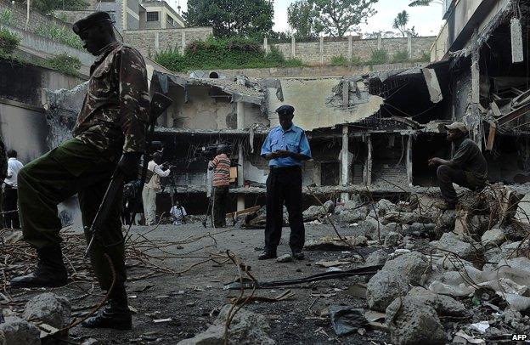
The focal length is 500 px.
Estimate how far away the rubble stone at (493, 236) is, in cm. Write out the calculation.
Edge pixels: (480, 237), (506, 237)
Real size ≈ 28.2 cm
Size in pixels = 506 - 480 = 26 px
Distance = focal length × real size / size in pixels = 500 × 28.2 / 26 = 542.3 cm
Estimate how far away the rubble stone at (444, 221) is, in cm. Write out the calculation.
Edge pixels: (440, 211), (440, 237)
Real size ≈ 34.3 cm
Size in pixels = 237 - 211 = 26 px
Distance = focal length × real size / size in pixels = 500 × 34.3 / 26 = 659.6 cm
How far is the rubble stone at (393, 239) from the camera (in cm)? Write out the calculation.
Edge pixels: (383, 240), (400, 240)
Real size ≈ 21.3 cm
Size in pixels = 400 - 383 = 17 px
Distance = focal length × real size / size in pixels = 500 × 21.3 / 17 = 626.5 cm
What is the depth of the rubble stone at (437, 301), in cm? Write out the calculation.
Edge pixels: (407, 293), (467, 313)
Real size ≈ 37.0 cm
Size in pixels = √((467 - 407)² + (313 - 293)²) = 63 px
Distance = focal length × real size / size in pixels = 500 × 37.0 / 63 = 293.7 cm
